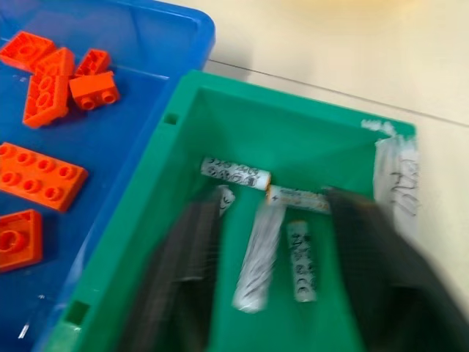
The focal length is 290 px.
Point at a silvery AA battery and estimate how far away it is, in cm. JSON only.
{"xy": [229, 171], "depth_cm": 18.7}
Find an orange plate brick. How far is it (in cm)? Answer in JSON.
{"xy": [45, 180], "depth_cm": 18.2}
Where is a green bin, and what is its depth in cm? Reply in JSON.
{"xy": [281, 147], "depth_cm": 16.5}
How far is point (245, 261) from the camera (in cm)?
15.6
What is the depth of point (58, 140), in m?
0.20
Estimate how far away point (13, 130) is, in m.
0.21
